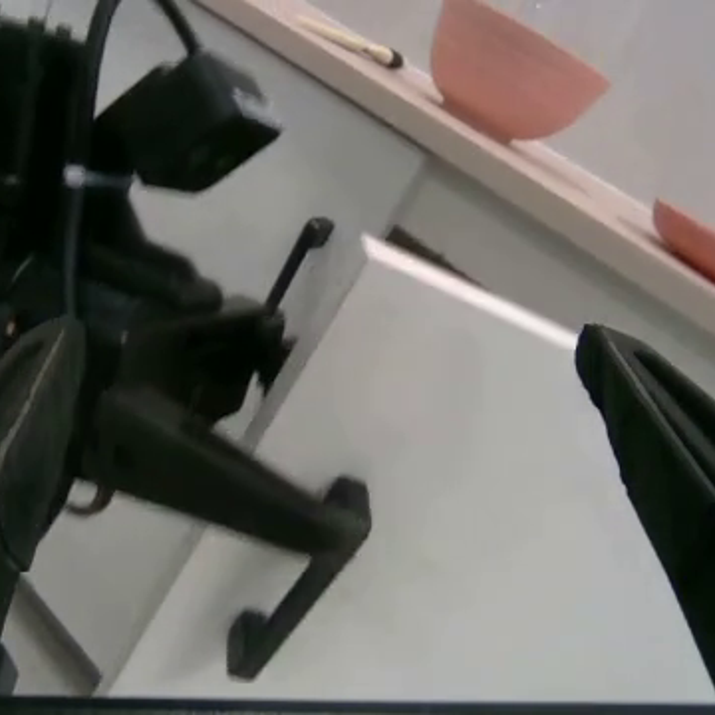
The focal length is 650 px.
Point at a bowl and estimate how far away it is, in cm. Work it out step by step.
Pixel: (517, 86)
Edges: (435, 38), (574, 119)
Size in pixels = √((574 - 435)² + (119 - 38)²) = 161 px
Actual size ≈ 11.9 cm
Depth = focal length · actual size / size in pixels = 650 · 11.9 / 161 = 48.0 cm
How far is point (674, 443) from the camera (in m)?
0.092
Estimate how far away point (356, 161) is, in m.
0.428
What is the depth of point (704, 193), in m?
0.800
